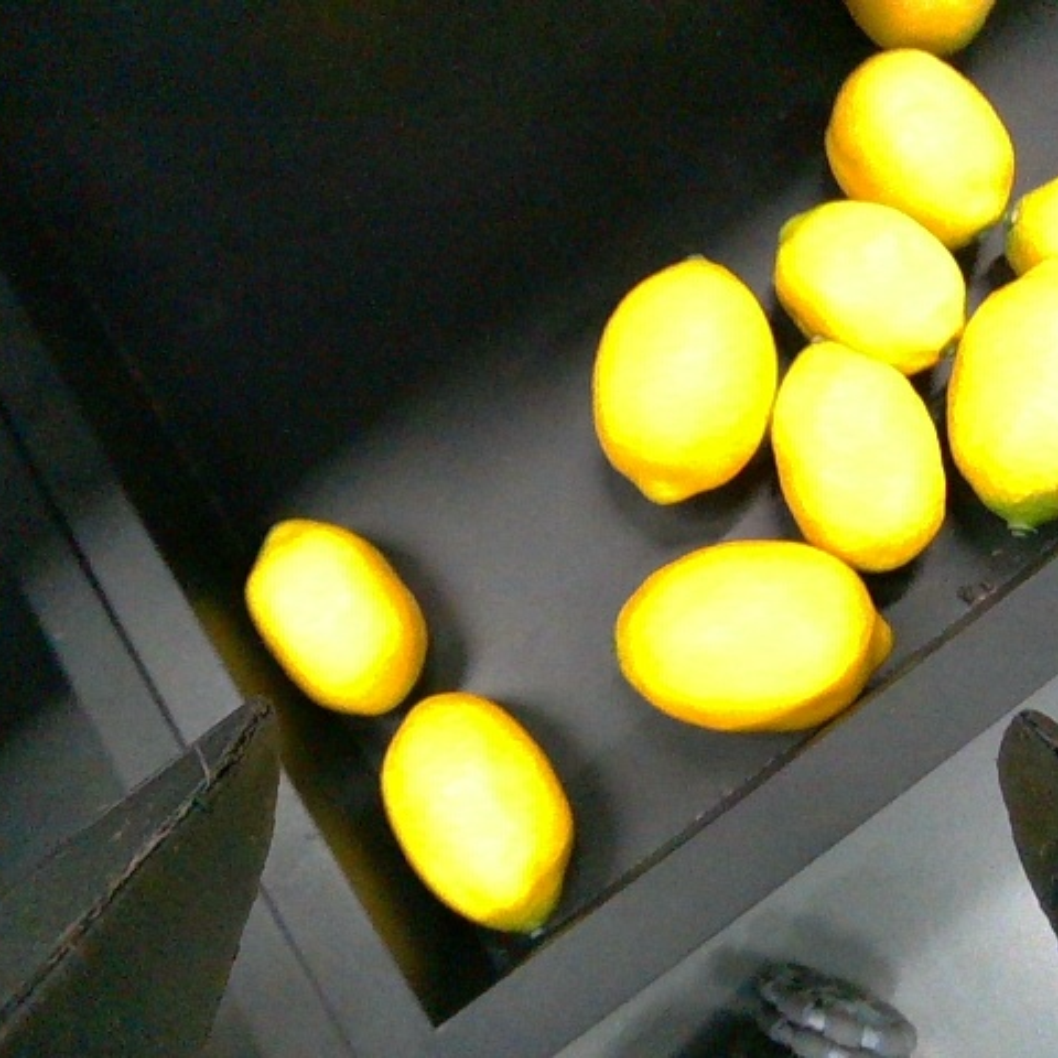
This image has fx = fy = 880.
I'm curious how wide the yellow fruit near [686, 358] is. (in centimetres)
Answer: 7 centimetres.
